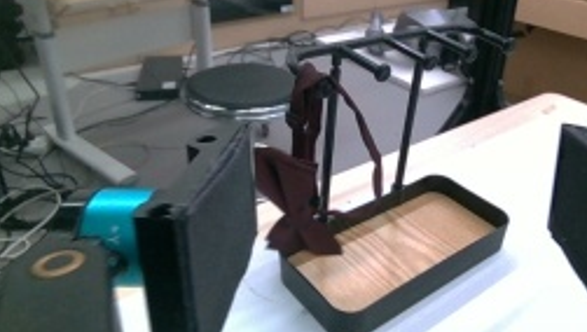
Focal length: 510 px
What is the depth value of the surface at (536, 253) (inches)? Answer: 17.6 inches
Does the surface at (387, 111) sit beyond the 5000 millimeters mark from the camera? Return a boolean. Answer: false
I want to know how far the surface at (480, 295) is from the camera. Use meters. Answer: 0.407 meters
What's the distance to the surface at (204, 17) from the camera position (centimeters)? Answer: 195.2 centimeters
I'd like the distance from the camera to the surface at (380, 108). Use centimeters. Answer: 217.1 centimeters
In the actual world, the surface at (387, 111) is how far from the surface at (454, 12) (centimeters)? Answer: 154.4 centimeters
